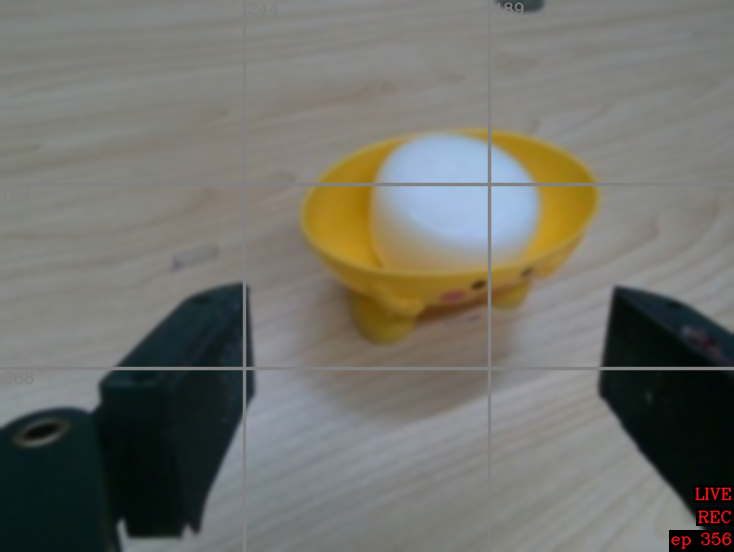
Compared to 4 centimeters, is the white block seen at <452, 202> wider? Yes.
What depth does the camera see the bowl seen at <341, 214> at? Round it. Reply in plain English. Depth: 21 centimeters.
